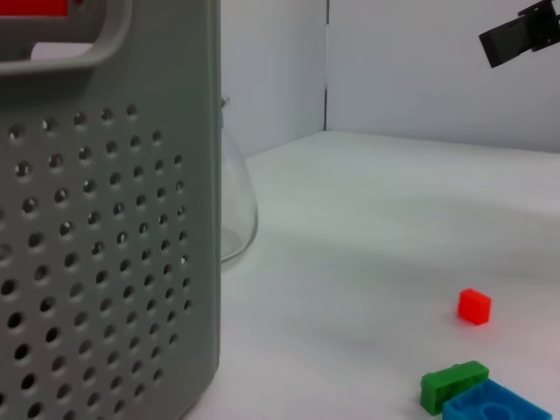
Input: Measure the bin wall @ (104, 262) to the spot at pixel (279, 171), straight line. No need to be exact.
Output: I'd say 47cm.
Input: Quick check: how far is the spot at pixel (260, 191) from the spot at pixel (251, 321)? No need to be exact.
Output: Just about 26cm.
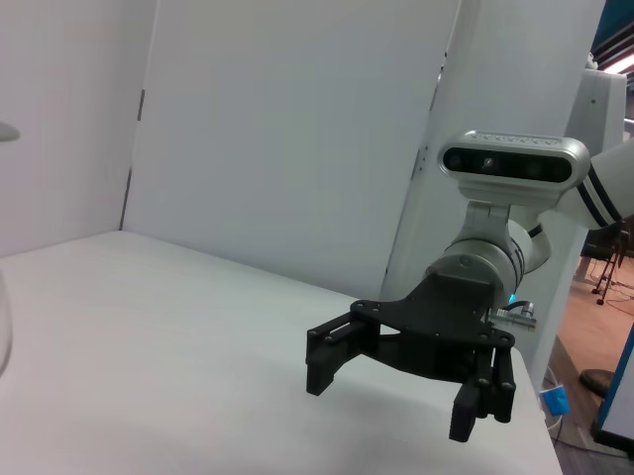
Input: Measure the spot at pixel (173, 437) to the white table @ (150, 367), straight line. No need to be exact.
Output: I'd say 10cm.
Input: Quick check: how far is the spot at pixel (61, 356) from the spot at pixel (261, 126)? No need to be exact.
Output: Just about 46cm.
